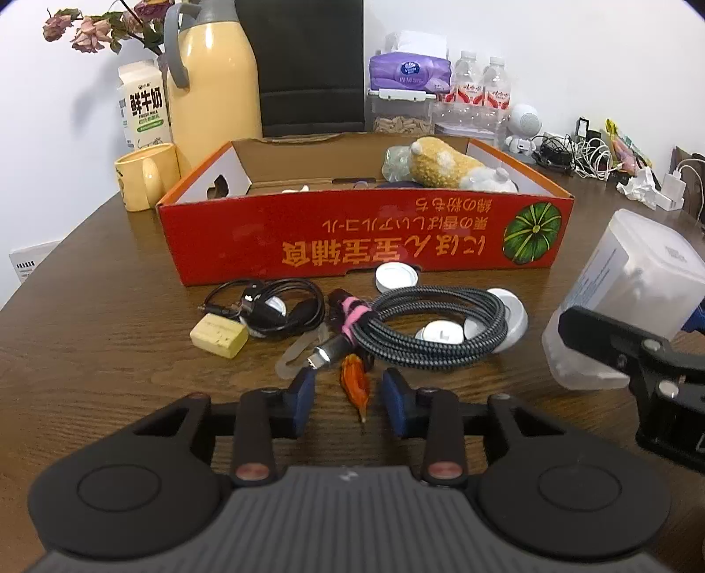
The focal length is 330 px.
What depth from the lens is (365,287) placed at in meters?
0.236

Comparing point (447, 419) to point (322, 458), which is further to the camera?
point (322, 458)

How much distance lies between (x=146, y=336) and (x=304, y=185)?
287mm

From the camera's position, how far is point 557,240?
24.3cm

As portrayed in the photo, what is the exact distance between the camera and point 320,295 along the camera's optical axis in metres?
0.206

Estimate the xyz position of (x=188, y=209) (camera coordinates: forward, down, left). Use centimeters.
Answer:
(19.6, -5.7, 10.8)

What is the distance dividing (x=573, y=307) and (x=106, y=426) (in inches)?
9.57

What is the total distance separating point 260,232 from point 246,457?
0.173m

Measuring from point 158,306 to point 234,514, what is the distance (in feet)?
0.718

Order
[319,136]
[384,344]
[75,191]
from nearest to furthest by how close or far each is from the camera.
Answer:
[384,344], [319,136], [75,191]

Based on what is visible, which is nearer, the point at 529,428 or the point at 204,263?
the point at 529,428

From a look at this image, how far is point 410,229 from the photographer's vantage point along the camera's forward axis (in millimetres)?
225

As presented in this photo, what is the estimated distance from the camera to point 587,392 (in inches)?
6.15

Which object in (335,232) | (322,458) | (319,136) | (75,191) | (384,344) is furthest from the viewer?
(75,191)

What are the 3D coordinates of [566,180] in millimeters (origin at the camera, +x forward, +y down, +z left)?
(528, -231, -433)

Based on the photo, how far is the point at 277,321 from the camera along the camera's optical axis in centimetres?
18.5

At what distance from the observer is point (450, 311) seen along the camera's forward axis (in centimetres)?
20.9

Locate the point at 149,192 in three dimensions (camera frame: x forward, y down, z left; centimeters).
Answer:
(33.9, -12.7, 25.0)

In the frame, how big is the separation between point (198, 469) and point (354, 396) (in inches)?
4.17

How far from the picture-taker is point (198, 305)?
22.3 cm

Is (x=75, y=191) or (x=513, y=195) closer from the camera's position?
(x=513, y=195)

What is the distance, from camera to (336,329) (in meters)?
0.190

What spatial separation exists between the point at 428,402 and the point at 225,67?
0.452 meters
